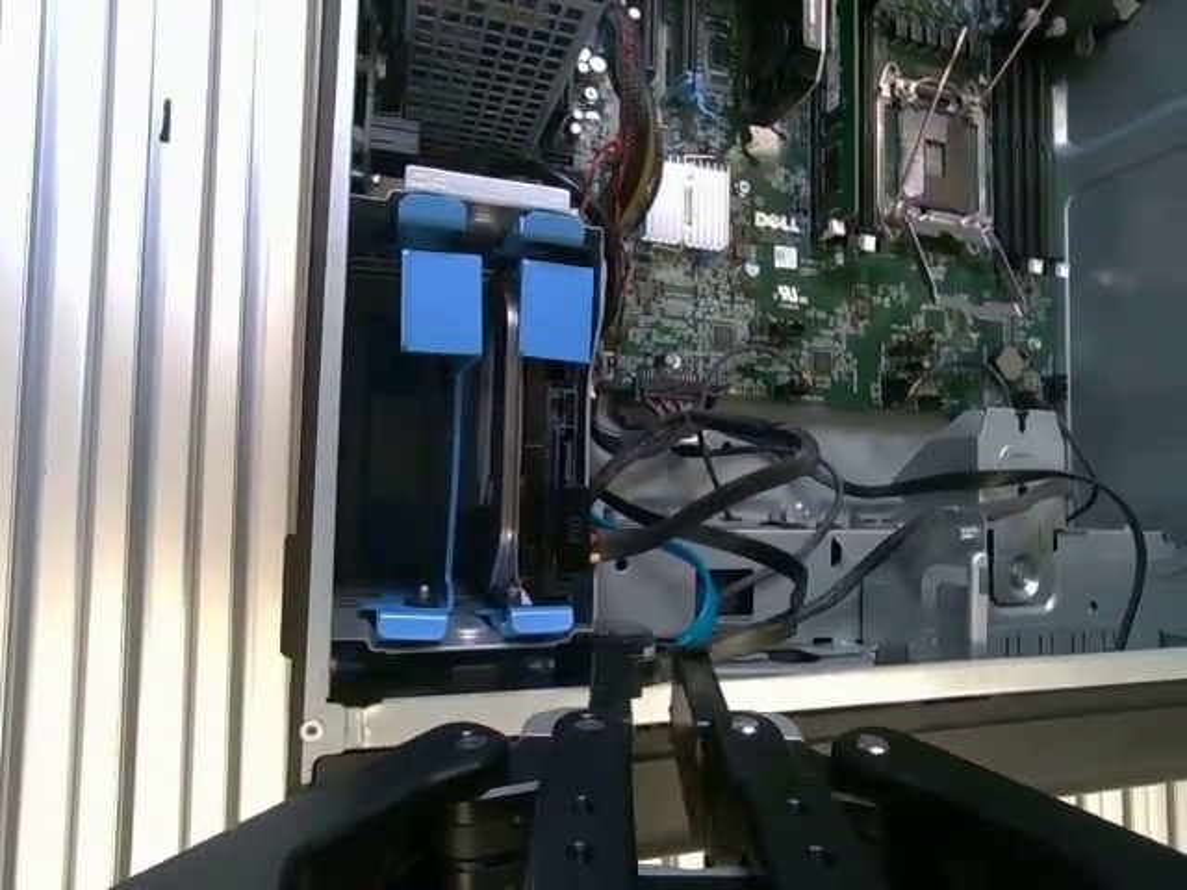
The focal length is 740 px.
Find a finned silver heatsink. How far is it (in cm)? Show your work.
Position in the image: (690, 212)
Edge pixels: (687, 160), (687, 247)
Size in the image = 247 - 160 = 87 px
Physical size ~ 4.3 cm
Depth = focal length * physical size / size in the image = 740 * 4.3 / 87 = 36.6 cm
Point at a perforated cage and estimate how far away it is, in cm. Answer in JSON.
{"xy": [492, 63], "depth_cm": 22.3}
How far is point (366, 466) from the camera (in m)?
0.320
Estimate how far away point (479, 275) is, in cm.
19.0
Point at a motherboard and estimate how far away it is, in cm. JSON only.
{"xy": [781, 286], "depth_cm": 37.4}
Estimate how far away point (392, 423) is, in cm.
32.5
